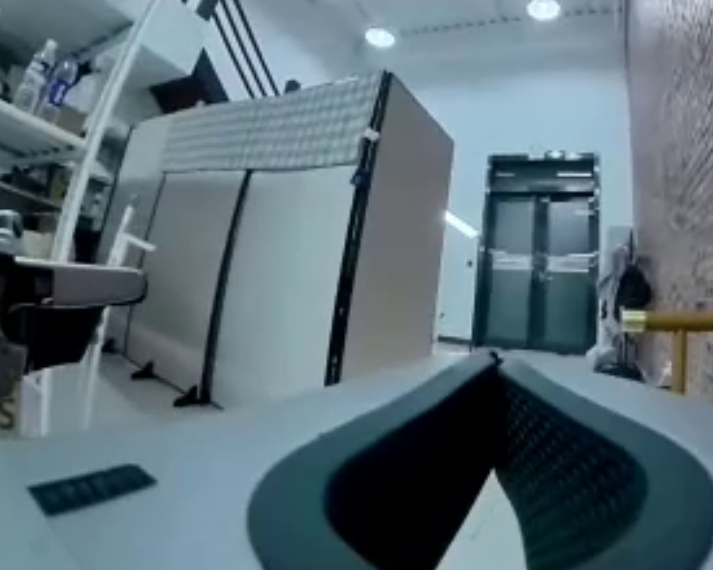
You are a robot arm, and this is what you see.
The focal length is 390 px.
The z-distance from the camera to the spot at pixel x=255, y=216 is 86 inches.
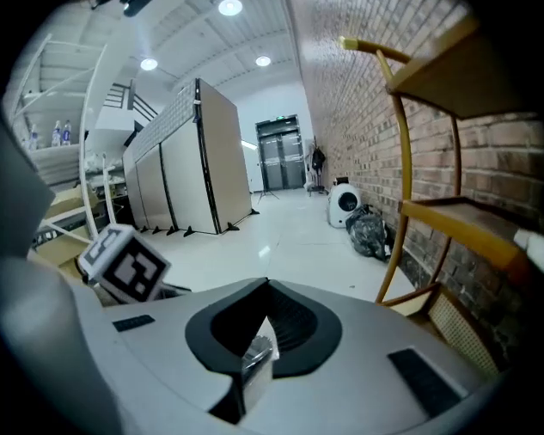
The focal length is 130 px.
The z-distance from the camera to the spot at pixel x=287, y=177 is 214 inches.
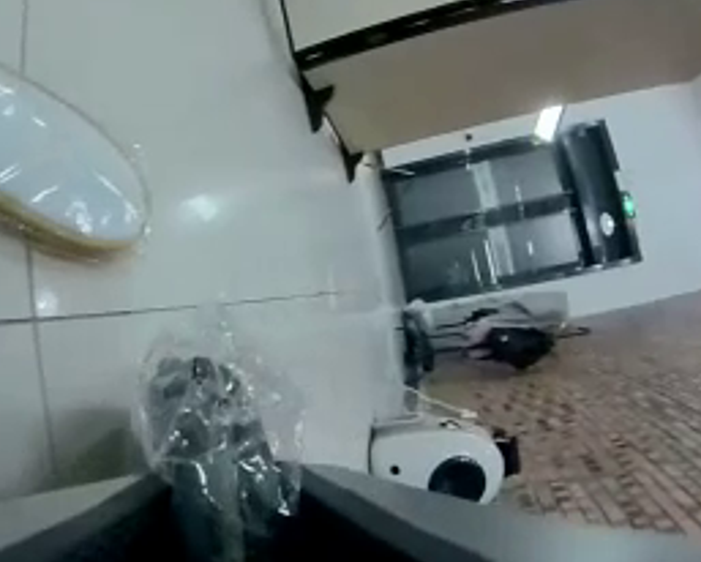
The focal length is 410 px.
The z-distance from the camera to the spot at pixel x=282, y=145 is 35 inches.
